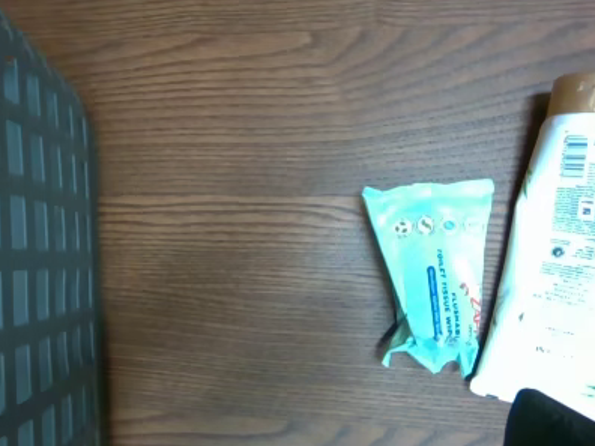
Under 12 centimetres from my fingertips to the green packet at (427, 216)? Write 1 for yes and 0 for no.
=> 0
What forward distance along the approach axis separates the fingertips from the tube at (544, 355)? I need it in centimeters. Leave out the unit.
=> 17.3
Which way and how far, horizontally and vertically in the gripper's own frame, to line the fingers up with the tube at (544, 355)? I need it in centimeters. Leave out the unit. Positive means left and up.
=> (-19.2, -12.6)
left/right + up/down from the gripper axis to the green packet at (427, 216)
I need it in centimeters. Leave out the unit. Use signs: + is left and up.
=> (-12.1, -5.1)
